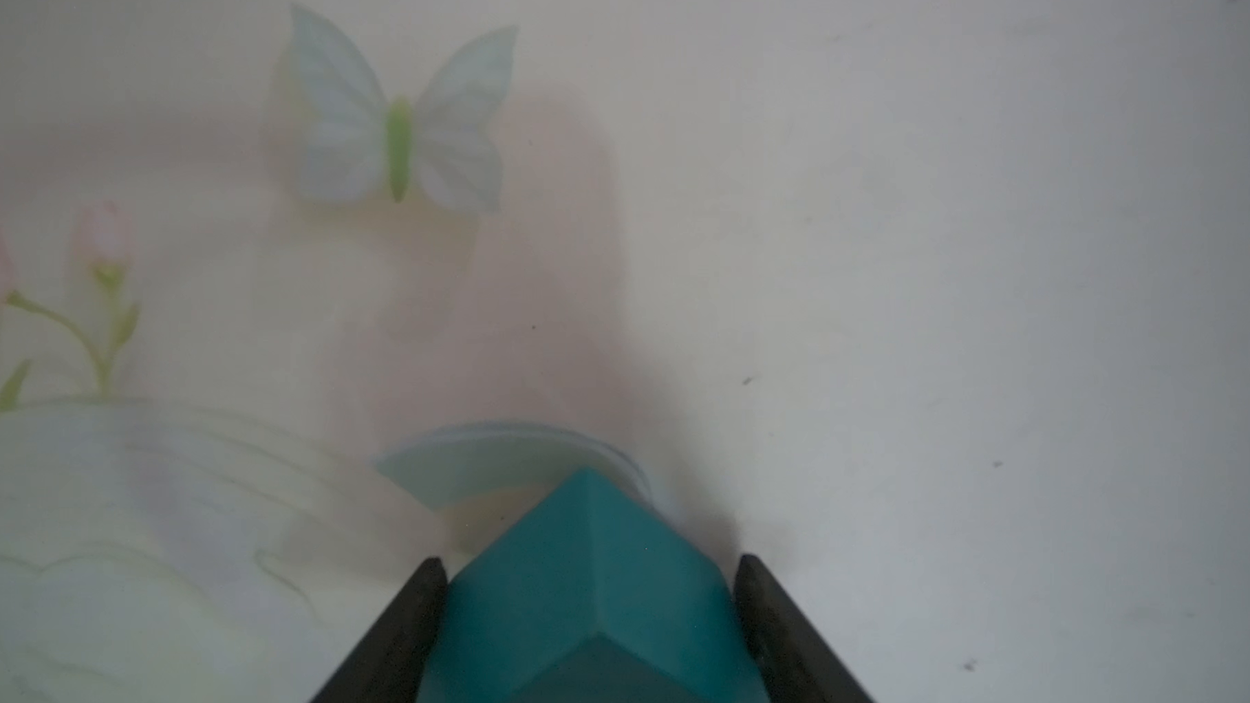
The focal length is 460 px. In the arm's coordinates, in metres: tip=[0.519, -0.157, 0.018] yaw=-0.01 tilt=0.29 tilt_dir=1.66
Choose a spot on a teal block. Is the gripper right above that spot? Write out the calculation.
Teal block: pixel (589, 651)
Where the gripper would land: (596, 567)
Error right in the image ≈ -0.001 m
Error up in the image ≈ 0.012 m (measured in the arm's xy plane; from this camera angle, the point appears below the landing spot)
Image right, in the arm's axes = (cos(yaw), sin(yaw)) = (cos(-0.01), sin(-0.01)) = (1.000, -0.010)
Image up, in the arm's axes = (-sin(yaw), cos(yaw)) = (0.010, 1.000)
Move = error right × image right + error up × image up = -0.001 × (1.000, -0.010) + 0.012 × (0.010, 1.000) = (-0.001, 0.012) m
Goal = tip + move = (0.519, -0.157) + (-0.001, 0.012) = (0.518, -0.145) m
Length of the move = √((-0.001)² + 0.012²) = 0.012 m
Lined up (within 0.02 m)? 0.012 < 0.02, so yes
